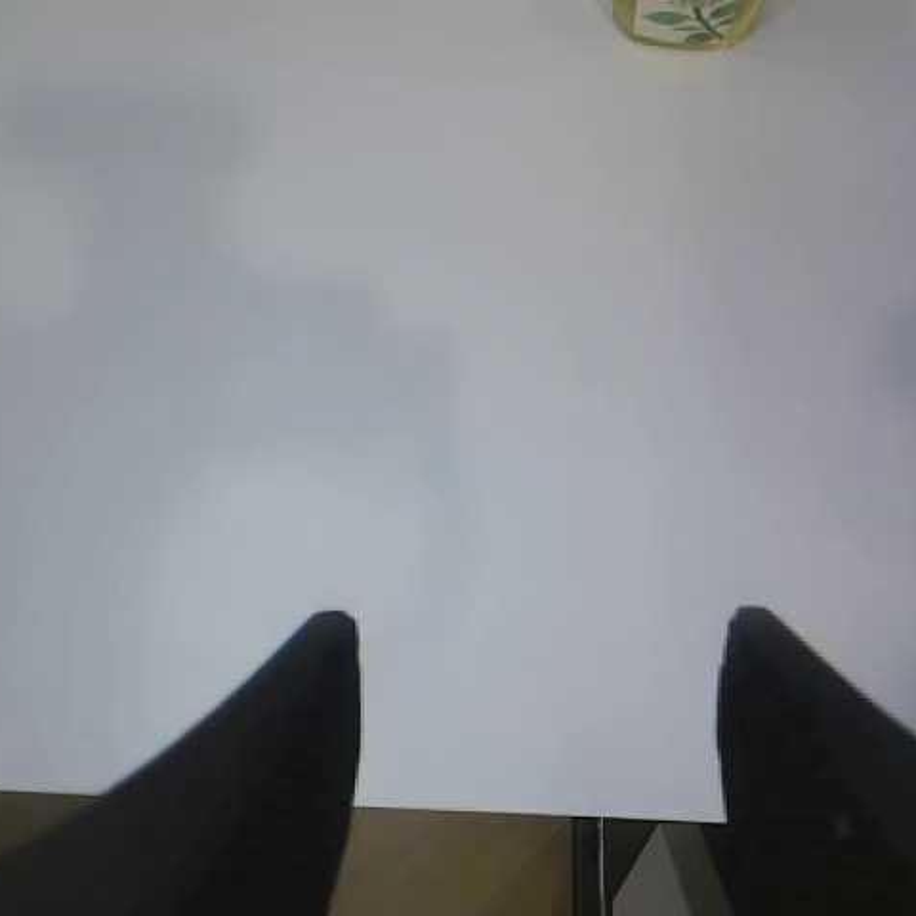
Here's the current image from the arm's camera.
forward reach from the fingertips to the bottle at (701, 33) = 31.3 cm.
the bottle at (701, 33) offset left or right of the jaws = Right: 6.8 cm.
